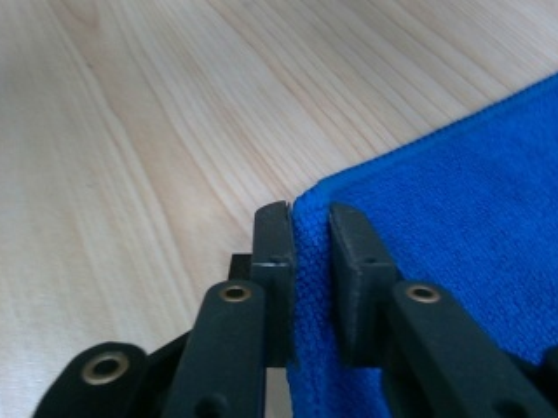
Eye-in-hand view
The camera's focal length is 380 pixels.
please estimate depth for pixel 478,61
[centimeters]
16.3 centimeters
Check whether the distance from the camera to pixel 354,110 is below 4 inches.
nope
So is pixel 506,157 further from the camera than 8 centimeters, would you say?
yep
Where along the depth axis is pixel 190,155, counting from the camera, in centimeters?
14.6 centimeters
